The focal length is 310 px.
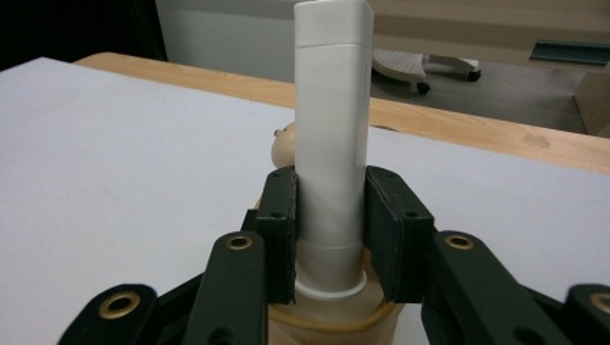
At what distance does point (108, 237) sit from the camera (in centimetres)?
21.5

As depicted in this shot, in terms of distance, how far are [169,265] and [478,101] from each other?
1687mm

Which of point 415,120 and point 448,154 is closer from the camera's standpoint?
point 448,154

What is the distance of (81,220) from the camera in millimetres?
229

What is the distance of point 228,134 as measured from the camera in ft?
1.01

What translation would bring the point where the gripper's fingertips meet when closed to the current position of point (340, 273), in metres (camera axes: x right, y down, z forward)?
(0.001, 0.022, -0.026)

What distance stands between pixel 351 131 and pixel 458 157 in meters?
0.22

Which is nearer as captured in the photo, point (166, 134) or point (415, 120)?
point (166, 134)

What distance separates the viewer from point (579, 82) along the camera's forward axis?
1.62 meters

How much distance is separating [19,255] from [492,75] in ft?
6.78

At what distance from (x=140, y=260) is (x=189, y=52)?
1.69 metres

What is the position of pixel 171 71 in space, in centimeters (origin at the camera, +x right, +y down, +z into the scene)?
(-20.7, -15.8, 48.7)

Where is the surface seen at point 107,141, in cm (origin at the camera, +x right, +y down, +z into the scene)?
(-19.6, -3.1, 30.9)

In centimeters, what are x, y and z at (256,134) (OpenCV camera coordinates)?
(-4.7, -3.7, 30.6)

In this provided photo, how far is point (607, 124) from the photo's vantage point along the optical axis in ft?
3.85

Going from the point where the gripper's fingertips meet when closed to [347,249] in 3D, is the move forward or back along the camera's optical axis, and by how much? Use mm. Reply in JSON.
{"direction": "back", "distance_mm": 25}

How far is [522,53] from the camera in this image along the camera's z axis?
1.06 meters

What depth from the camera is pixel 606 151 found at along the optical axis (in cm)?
29.0

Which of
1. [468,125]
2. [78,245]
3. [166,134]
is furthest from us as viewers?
[468,125]

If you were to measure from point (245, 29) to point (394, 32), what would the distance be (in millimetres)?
675

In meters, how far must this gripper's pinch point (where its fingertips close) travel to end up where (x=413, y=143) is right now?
0.20

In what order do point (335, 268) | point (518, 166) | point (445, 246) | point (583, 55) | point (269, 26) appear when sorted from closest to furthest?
point (445, 246), point (335, 268), point (518, 166), point (583, 55), point (269, 26)

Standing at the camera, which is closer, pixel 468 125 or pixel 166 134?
pixel 166 134

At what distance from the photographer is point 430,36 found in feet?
3.81

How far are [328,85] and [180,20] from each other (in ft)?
5.81

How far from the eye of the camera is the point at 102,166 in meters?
0.28

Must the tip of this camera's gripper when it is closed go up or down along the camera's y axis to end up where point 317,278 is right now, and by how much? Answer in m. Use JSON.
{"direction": "down", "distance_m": 0.023}
